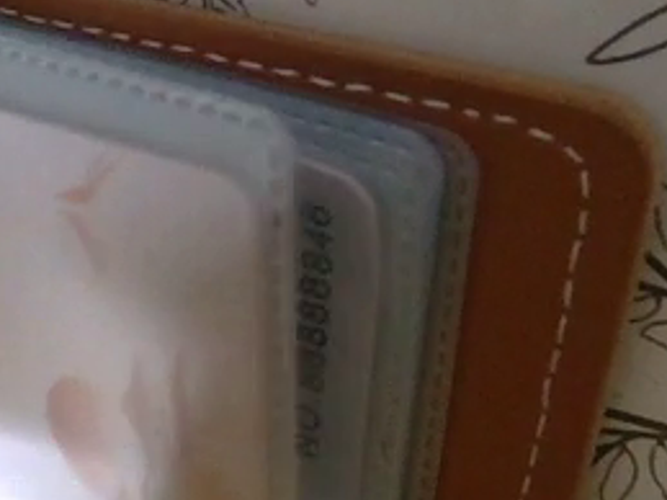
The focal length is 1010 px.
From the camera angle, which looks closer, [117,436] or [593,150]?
[593,150]

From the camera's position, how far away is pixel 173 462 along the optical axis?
0.092m

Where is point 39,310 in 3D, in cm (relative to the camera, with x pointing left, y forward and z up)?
(2.7, 9.0, -0.6)

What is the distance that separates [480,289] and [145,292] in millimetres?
27

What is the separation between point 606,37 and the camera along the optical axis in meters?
0.067

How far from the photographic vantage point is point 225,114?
7.3 centimetres

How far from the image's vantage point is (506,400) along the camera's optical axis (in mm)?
80

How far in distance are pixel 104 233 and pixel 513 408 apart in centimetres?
3.6

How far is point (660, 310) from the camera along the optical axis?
0.074 meters

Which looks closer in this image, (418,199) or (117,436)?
(418,199)

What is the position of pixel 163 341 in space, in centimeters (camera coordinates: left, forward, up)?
(1.5, 8.5, -0.8)

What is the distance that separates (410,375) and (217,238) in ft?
0.061

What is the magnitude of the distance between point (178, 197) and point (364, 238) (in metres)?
0.015

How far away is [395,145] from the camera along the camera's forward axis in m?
0.071

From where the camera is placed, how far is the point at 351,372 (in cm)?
8.0

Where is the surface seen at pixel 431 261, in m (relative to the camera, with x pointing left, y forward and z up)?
(-0.007, 0.075, -0.001)

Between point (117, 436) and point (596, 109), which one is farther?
point (117, 436)

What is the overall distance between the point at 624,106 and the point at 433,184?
1.4 centimetres

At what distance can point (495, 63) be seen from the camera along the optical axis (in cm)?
7.1

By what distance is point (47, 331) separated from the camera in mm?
91

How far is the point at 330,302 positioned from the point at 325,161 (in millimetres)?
12
